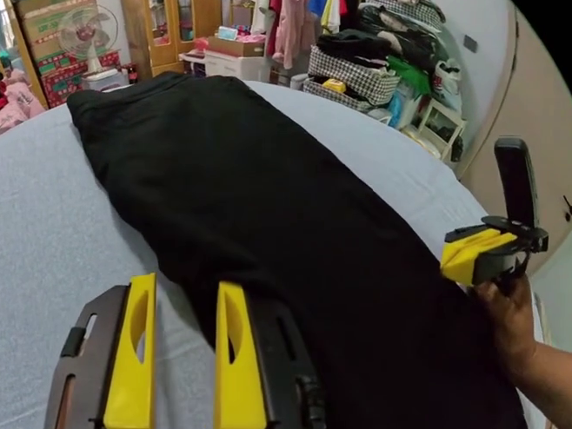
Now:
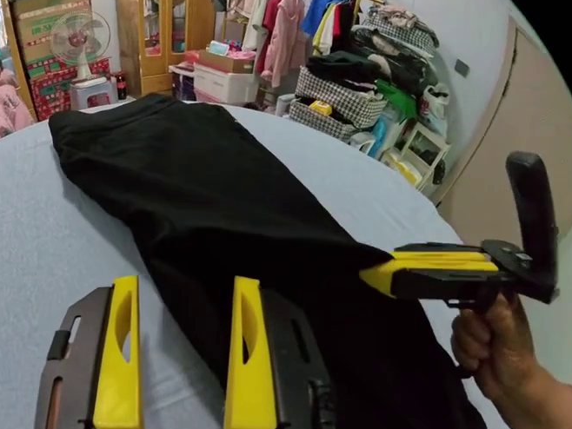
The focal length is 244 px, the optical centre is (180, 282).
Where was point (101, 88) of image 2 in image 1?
[113, 79]
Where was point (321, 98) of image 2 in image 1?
[334, 76]
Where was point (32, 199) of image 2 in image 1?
[55, 169]
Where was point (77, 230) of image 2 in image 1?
[101, 190]
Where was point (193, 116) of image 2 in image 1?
[209, 88]
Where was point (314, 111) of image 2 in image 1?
[328, 89]
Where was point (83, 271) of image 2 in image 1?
[107, 225]
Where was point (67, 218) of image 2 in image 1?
[90, 181]
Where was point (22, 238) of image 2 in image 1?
[46, 202]
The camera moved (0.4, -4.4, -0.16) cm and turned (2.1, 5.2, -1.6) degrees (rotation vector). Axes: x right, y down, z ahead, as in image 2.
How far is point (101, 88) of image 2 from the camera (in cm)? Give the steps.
Match in image 1: (113, 79)
Lens distortion: too large to triangulate
Estimated depth ~ 173.9 cm
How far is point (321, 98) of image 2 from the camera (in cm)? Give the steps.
Match in image 1: (334, 76)
Lens distortion: too large to triangulate
Estimated depth ~ 108.0 cm
